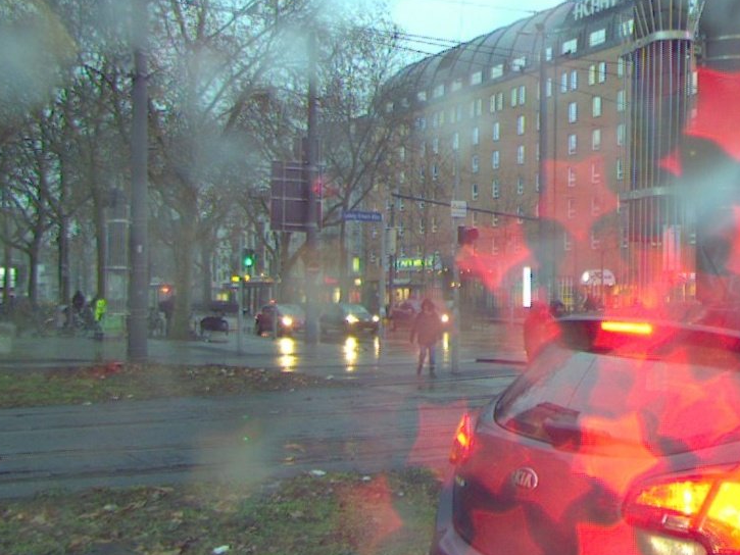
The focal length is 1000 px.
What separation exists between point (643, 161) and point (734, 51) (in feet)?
2.89

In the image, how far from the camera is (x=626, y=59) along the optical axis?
6.14 metres

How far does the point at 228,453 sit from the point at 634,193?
554 cm

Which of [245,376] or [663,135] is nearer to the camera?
[663,135]

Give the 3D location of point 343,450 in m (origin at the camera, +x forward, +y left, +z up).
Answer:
(10.34, 0.25, -1.69)

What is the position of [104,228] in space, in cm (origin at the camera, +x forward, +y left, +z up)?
(2097, 527, 96)

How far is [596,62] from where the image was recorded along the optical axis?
6.12 metres

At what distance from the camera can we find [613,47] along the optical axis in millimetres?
6162

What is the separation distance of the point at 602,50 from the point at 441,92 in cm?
1501

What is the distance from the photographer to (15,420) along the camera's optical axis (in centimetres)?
1272

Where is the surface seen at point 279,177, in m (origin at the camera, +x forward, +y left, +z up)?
(38.82, 3.34, 3.69)

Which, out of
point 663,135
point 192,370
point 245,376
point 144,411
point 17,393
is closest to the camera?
point 663,135

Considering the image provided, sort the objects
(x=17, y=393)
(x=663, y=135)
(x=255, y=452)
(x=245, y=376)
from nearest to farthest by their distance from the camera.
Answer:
1. (x=663, y=135)
2. (x=255, y=452)
3. (x=17, y=393)
4. (x=245, y=376)

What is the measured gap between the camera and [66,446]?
10645mm

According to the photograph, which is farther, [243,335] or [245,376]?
[243,335]

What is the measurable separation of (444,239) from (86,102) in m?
23.4

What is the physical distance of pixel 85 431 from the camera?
38.3 ft

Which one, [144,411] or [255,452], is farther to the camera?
[144,411]

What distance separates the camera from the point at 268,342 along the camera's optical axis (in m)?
38.7

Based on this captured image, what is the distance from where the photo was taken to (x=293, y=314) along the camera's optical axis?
153 ft

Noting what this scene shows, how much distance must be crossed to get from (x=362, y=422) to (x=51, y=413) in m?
4.10

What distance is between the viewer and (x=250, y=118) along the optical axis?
37.4m

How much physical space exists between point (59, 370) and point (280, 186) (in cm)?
2085
